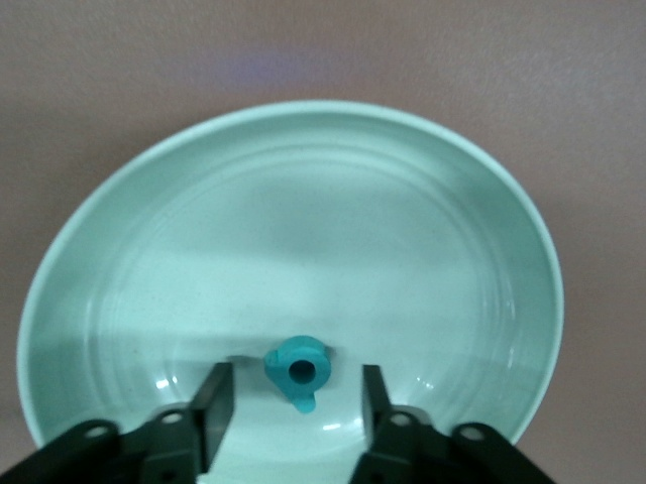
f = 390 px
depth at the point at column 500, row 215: 143mm
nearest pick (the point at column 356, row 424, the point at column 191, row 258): The point at column 191, row 258
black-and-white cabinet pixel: Can't see any black-and-white cabinet
